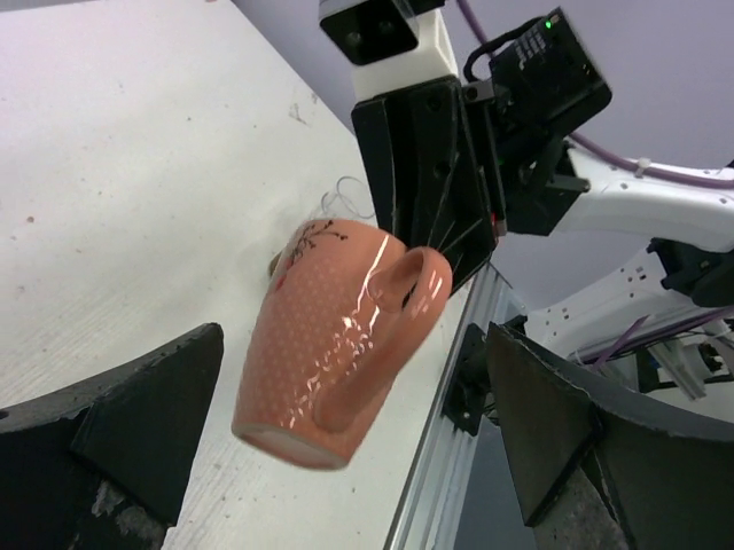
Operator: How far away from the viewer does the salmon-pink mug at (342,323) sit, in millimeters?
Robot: 191 mm
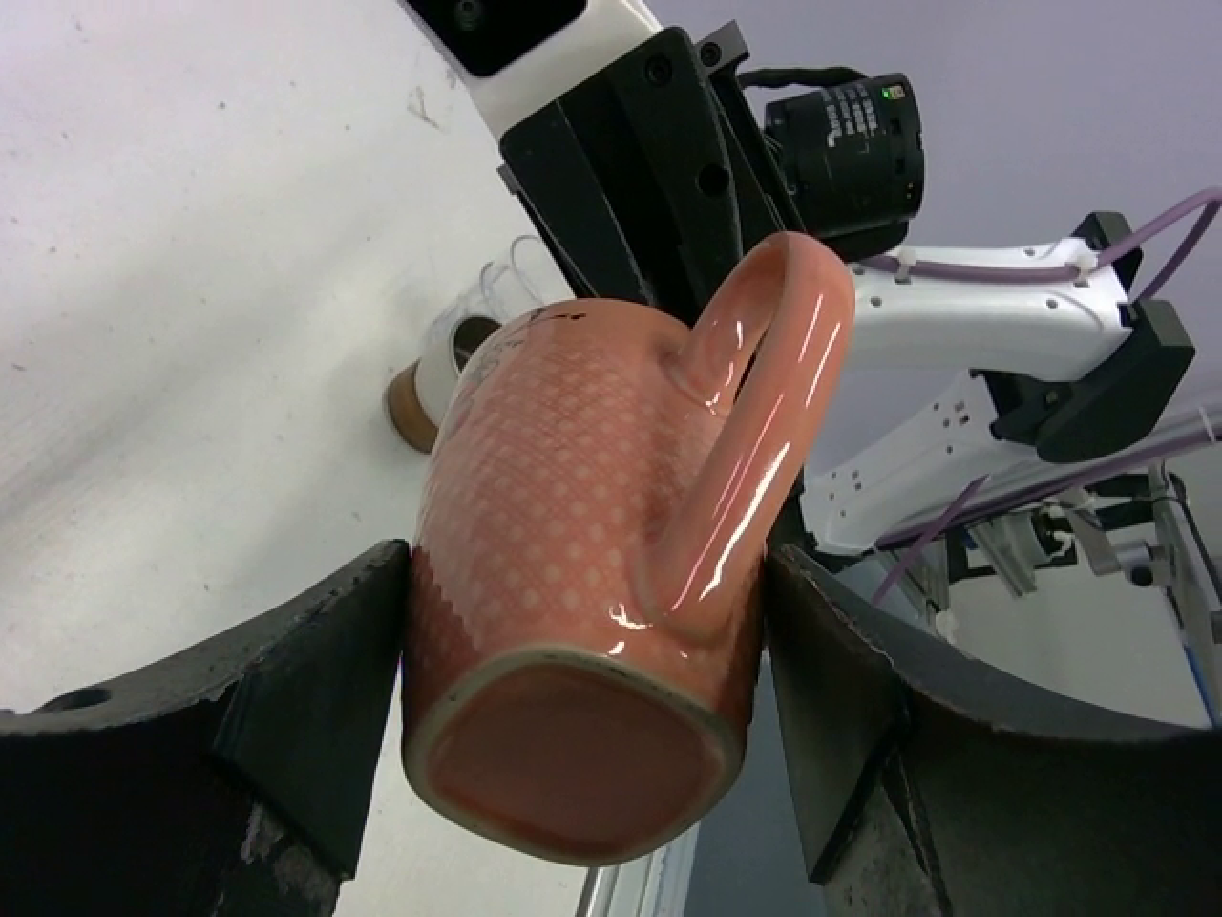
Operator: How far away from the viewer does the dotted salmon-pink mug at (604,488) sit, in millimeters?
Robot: 122 mm
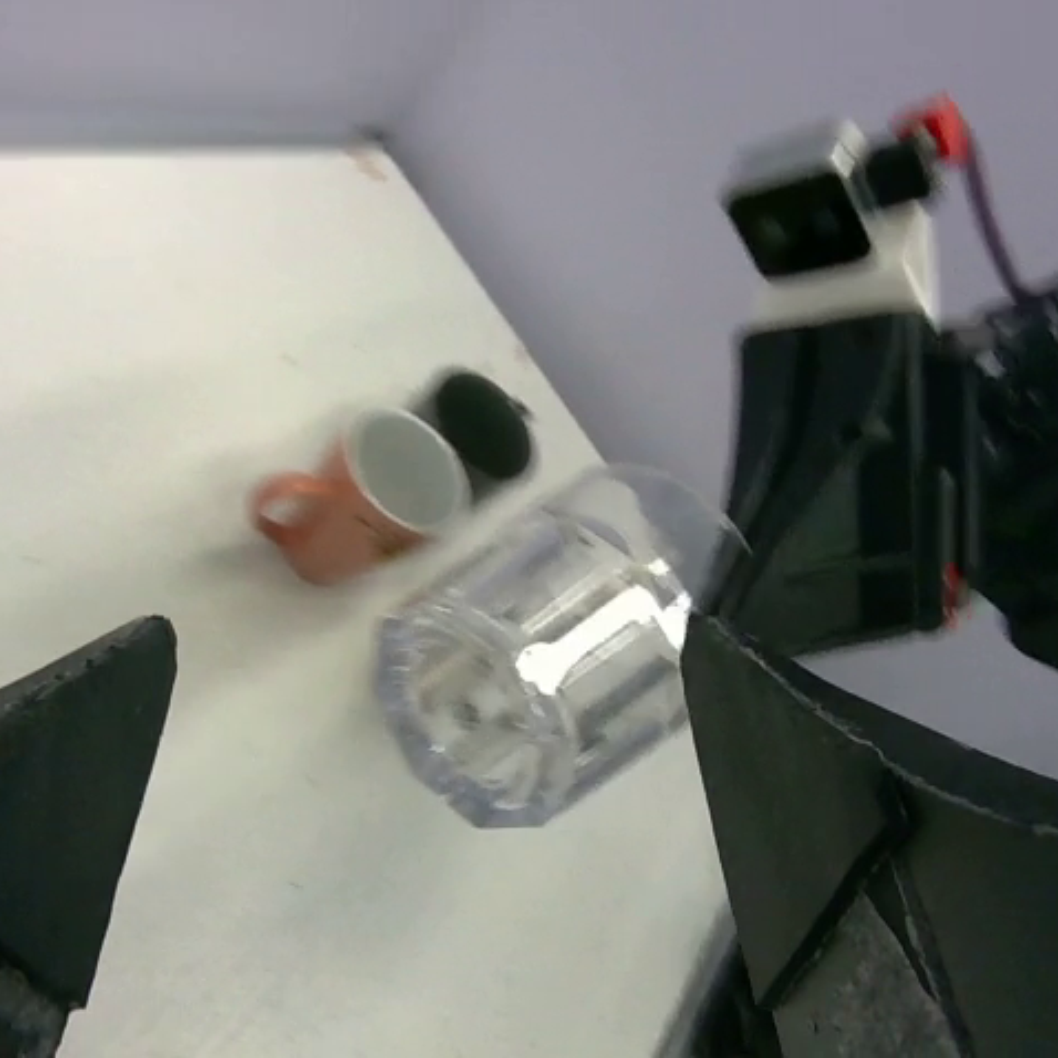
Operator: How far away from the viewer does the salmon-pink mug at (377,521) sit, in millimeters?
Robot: 460 mm
